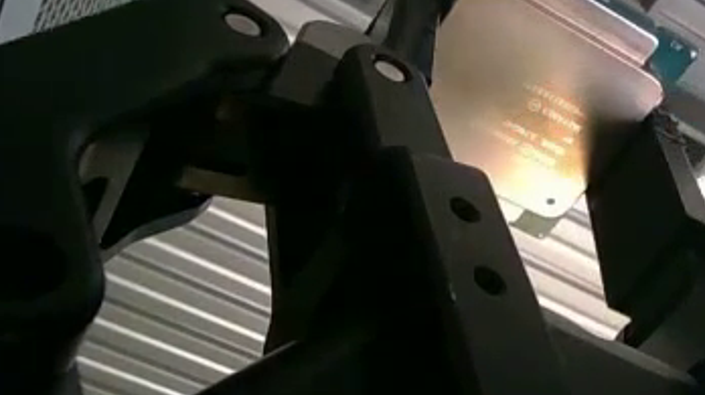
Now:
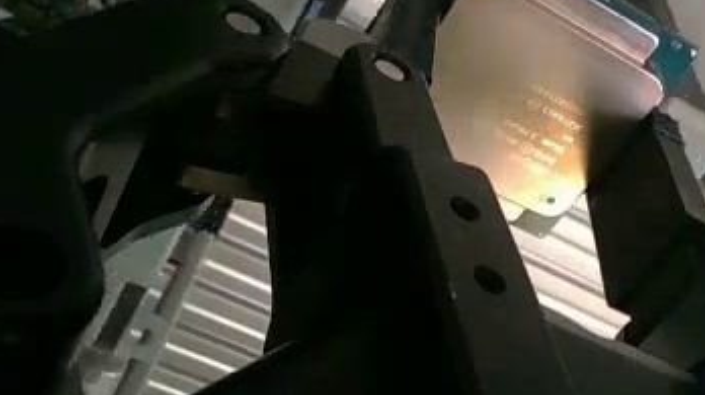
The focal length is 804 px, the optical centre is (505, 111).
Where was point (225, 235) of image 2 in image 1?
hidden
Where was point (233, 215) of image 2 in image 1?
hidden
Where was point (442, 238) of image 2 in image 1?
on the gripper
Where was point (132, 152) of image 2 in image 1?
on the gripper
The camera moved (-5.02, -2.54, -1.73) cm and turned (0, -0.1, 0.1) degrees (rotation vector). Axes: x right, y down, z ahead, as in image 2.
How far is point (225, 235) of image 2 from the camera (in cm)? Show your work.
Same point in image 1: hidden, so can't triangulate
Estimated depth ≈ 44.3 cm
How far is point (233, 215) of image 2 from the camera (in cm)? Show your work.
Same point in image 1: hidden, so can't triangulate
Estimated depth ≈ 43.6 cm
